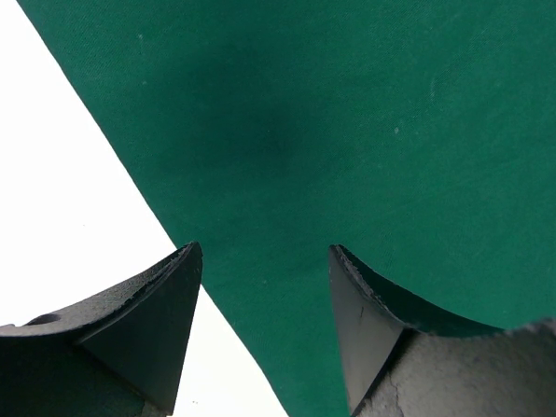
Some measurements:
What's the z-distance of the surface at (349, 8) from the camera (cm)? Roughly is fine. 16
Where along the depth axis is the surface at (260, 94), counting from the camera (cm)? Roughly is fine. 17
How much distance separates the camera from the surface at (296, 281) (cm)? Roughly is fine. 22
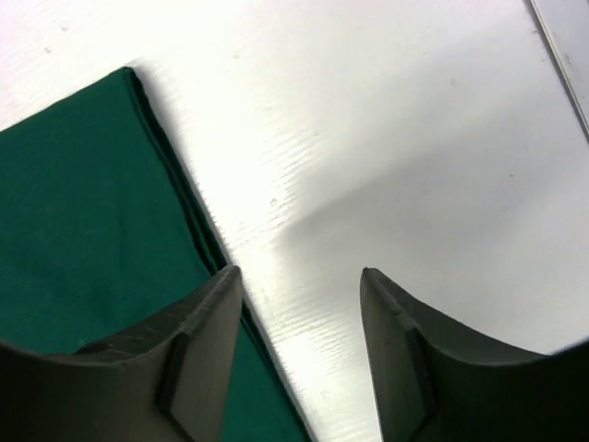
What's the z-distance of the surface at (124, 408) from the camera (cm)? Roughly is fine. 5
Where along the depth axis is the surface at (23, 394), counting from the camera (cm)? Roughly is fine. 4
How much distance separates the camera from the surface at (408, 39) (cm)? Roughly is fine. 18
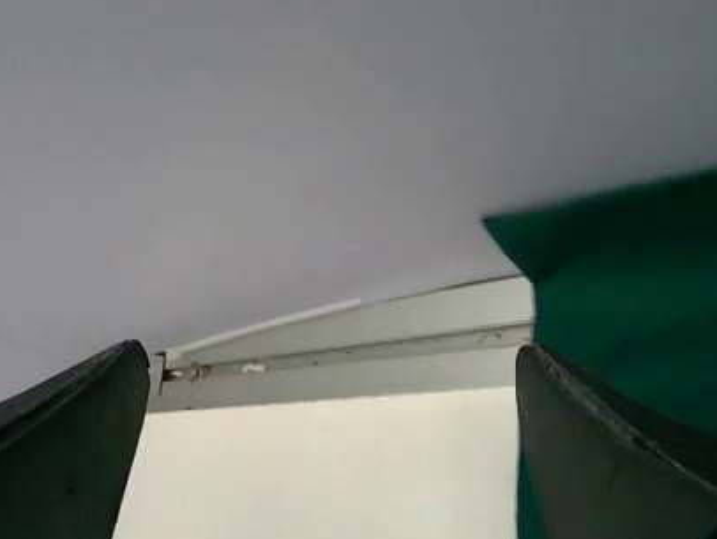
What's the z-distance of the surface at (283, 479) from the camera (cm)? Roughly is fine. 35
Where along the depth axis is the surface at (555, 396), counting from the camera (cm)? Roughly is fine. 12
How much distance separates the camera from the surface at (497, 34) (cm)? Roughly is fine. 16
